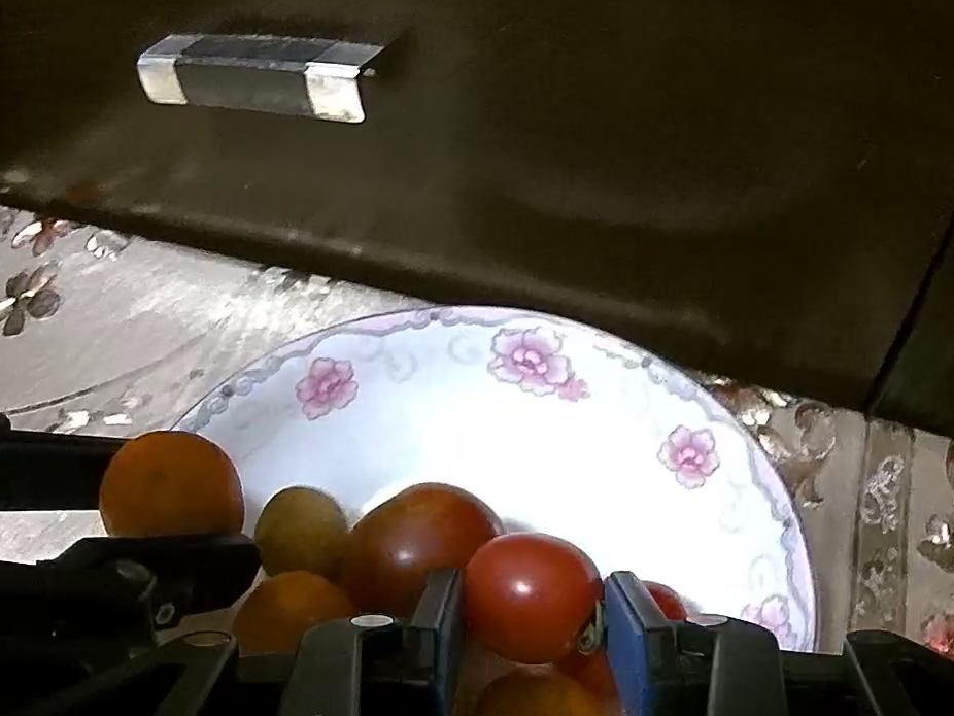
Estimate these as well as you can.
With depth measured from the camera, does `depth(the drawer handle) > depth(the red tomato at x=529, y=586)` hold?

yes

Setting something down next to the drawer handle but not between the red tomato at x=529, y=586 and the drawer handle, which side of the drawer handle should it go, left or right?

left

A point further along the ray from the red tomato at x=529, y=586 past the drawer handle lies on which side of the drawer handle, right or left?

left

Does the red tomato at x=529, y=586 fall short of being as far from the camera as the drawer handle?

yes

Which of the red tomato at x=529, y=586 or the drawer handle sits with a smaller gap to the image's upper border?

the drawer handle

